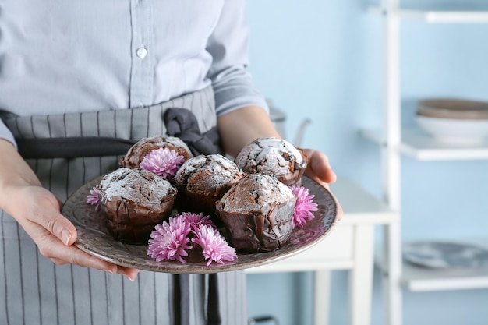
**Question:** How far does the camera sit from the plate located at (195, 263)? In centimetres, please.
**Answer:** Looks like 108.7 centimetres.

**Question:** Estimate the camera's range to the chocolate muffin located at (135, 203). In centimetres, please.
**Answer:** Close to 117.4 centimetres.

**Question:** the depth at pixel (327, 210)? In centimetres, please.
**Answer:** Its depth is about 121.6 centimetres.

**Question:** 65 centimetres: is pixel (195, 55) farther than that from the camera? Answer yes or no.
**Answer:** Yes

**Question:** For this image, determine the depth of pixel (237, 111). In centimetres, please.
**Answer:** The depth is 151.7 centimetres.

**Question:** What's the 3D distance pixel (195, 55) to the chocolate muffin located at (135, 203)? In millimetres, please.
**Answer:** Around 339 millimetres, point to point.

